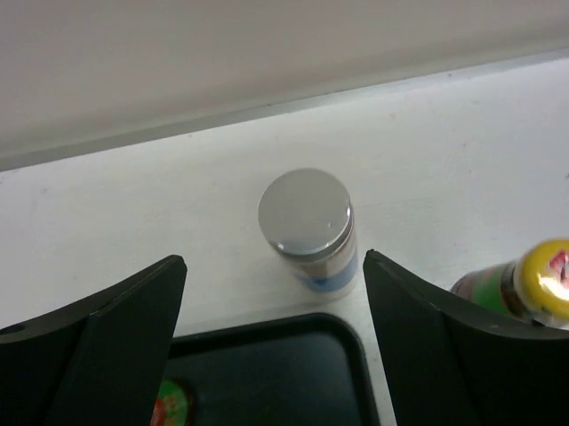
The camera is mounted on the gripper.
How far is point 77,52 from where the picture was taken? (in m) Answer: roughly 0.371 m
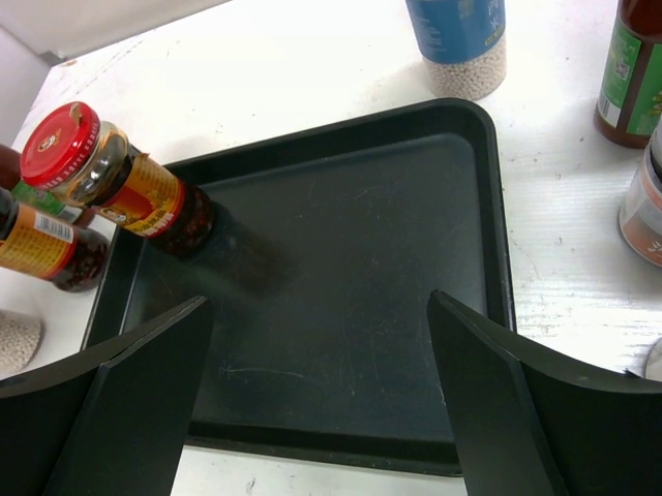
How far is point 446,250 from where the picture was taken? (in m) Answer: roughly 0.269 m
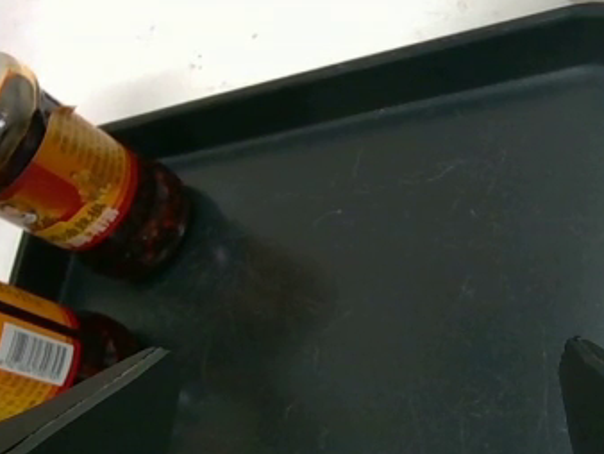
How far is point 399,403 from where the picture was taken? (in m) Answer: roughly 0.273 m
